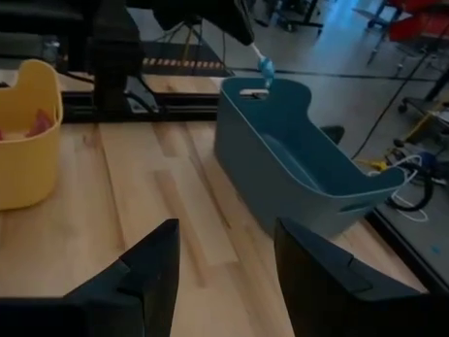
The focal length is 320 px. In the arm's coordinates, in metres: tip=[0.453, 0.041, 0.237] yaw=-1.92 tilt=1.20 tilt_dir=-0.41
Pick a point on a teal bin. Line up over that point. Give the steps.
Teal bin: at (261, 156)
Going straight down, the gripper lands: below the picture
Offset right in the picture ≈ 0.106 m
Offset up in the picture ≈ 0.250 m
Picture right, in the arm's axes = (cos(yaw), sin(yaw)) = (cos(-1.92), sin(-1.92)) = (-0.342, -0.940)
Picture up, in the arm's axes = (-sin(yaw), cos(yaw)) = (0.940, -0.342)
Move = offset right · picture right + offset up · picture up = 0.106 · (-0.342, -0.940) + 0.250 · (0.940, -0.342) = (0.199, -0.185) m
Target = tip + move = (0.453, 0.041) + (0.199, -0.185) = (0.652, -0.144) m
Distance to move = √(0.199² + (-0.185)²) = 0.272 m
Lined up before the move (within 0.02 m)? 0.272 ≥ 0.02, so no
